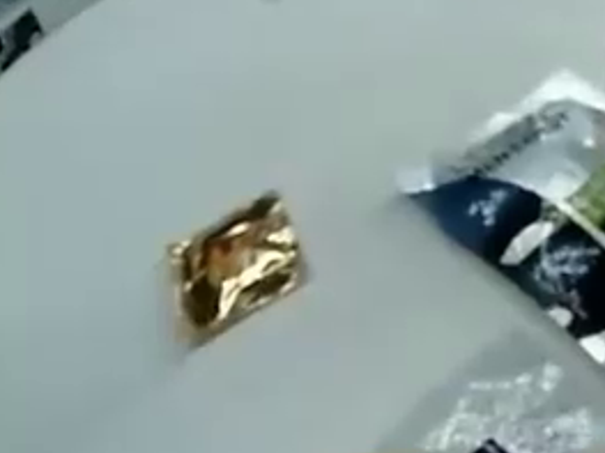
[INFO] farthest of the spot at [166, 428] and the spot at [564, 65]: the spot at [564, 65]
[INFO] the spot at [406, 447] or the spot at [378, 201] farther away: the spot at [378, 201]
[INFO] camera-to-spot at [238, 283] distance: 214 mm
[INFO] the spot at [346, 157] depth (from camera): 244 mm
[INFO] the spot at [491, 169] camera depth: 201 mm
